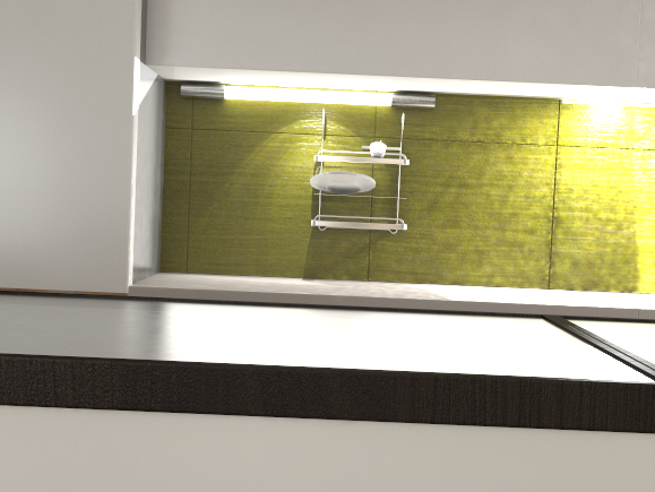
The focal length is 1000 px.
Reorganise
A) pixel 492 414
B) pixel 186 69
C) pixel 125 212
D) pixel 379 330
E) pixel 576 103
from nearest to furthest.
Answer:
pixel 492 414
pixel 379 330
pixel 125 212
pixel 186 69
pixel 576 103

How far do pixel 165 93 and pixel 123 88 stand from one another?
460 millimetres

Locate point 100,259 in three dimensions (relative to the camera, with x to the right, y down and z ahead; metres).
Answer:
(-0.55, 0.03, 2.42)

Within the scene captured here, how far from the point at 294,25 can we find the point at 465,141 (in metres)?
0.64

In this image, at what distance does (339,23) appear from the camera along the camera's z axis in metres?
2.52

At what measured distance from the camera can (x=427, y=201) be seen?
2874 millimetres

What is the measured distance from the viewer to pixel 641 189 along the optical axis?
9.42 ft

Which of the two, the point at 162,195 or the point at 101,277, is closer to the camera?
the point at 101,277

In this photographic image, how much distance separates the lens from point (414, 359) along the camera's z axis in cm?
119

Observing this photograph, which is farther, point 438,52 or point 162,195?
point 162,195

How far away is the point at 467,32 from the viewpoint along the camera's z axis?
2522 millimetres

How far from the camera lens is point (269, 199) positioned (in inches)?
113

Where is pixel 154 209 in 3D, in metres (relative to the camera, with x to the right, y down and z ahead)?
(-0.47, -0.10, 2.75)

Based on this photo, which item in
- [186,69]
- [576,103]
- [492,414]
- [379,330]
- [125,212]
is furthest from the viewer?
[576,103]

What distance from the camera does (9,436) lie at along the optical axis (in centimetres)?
107

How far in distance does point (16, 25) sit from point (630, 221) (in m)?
1.74

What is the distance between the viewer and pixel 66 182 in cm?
241

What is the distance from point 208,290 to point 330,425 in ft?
4.54

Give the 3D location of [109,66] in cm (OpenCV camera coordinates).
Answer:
(-52, -43, 239)

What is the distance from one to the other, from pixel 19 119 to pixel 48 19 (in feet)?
0.80

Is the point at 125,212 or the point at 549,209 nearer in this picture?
the point at 125,212

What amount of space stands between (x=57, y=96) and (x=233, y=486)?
5.11 feet

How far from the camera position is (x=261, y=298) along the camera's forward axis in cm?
242
